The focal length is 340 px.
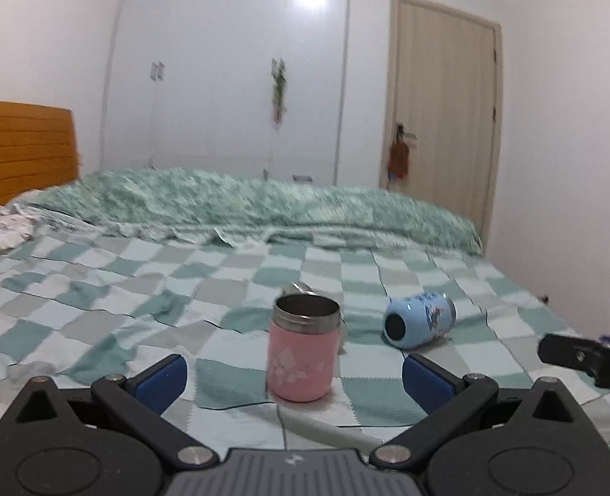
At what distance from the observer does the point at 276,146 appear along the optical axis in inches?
84.11

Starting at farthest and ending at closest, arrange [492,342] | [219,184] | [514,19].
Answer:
[514,19] → [219,184] → [492,342]

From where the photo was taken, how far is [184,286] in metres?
0.648

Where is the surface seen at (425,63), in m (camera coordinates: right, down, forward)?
(0.835, -1.289, 2.000)

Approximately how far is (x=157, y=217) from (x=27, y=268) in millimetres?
487

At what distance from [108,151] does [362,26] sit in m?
1.992

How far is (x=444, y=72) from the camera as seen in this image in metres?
2.013

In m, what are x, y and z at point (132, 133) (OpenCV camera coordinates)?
(-1.213, -0.836, 2.100)

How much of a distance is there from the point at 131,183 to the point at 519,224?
226.3 cm

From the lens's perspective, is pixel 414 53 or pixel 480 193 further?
pixel 480 193

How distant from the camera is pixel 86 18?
150.8cm

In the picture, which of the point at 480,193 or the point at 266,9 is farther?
the point at 480,193

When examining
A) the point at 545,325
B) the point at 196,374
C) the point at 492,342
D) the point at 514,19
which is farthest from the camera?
the point at 514,19

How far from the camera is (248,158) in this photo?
7.067ft

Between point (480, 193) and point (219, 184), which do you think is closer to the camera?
point (219, 184)

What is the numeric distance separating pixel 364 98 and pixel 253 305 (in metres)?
1.891

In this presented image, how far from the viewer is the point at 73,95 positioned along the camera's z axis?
5.418ft

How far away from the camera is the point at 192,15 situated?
6.187 ft

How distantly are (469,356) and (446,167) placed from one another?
199.7 cm

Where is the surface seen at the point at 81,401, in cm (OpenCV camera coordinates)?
(-6.6, 4.4, 7.6)

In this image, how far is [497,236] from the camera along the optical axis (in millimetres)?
2223

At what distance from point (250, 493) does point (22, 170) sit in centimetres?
186.1

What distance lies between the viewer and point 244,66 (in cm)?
200.0
